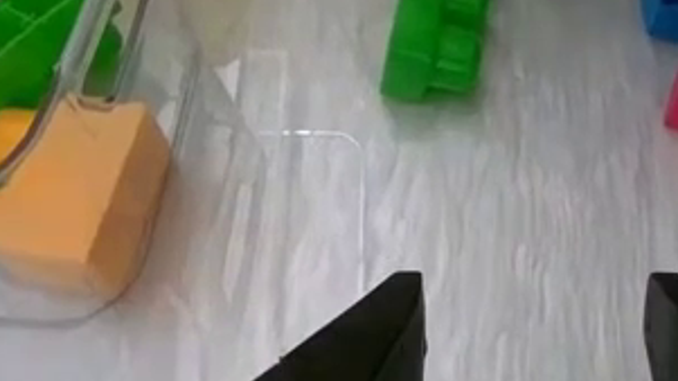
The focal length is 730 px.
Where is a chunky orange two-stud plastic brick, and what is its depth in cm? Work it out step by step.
Location: (61, 222)
Edge pixels: (32, 281), (82, 104)
Size in pixels = √((82 - 32)² + (281 - 104)²) = 184 px
Physical size ≈ 6.6 cm
Depth = focal length × physical size / size in pixels = 730 × 6.6 / 184 = 26.2 cm
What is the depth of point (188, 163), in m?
0.300
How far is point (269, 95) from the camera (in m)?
0.318
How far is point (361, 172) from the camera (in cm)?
30.1
